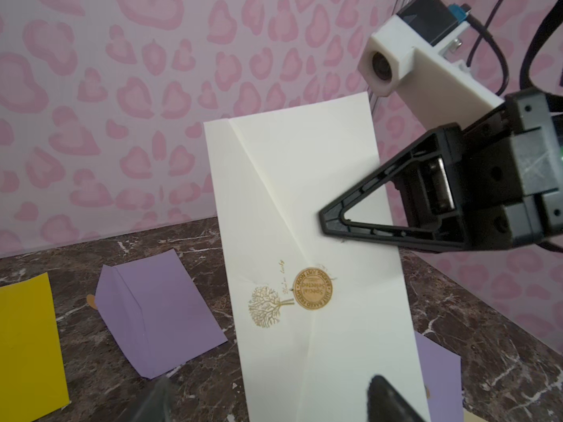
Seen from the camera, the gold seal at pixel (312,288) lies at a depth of 0.168 meters.
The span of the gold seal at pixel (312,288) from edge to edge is 0.025 meters.
